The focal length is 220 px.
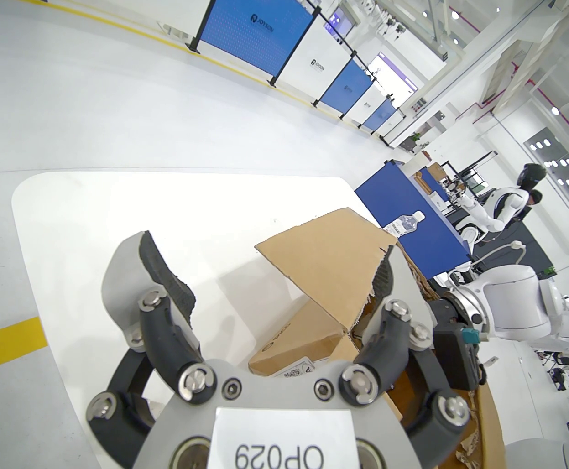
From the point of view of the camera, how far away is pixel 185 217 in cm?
34.4

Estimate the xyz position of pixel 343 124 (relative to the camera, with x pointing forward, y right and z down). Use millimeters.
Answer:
(5082, 1375, -2543)

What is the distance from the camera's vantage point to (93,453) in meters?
0.152

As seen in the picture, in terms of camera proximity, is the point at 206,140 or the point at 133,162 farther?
the point at 206,140

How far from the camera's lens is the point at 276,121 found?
2672 millimetres

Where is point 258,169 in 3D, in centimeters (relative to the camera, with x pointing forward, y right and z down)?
(183.2, -21.4, -54.1)

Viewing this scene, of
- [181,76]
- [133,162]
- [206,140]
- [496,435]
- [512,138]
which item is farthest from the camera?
[512,138]

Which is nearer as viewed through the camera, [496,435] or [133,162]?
[496,435]

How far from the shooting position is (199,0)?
1.962 m

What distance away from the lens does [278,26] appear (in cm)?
263.2

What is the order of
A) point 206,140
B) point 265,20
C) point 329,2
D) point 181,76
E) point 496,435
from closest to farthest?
point 496,435
point 206,140
point 181,76
point 265,20
point 329,2

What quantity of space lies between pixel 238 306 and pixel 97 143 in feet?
4.034

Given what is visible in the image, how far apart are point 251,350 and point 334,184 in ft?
2.324

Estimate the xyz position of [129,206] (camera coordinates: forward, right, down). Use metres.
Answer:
(0.293, -0.217, -0.039)

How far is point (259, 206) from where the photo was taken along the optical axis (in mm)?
482

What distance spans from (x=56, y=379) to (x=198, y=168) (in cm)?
138.3

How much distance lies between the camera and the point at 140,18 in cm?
183.5

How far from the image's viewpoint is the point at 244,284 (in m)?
0.348

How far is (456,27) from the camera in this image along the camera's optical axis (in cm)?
469.5

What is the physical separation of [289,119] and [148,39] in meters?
1.760

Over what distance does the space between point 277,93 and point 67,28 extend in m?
2.635

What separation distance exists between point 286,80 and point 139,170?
3.256 m

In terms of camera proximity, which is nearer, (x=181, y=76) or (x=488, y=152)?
(x=181, y=76)
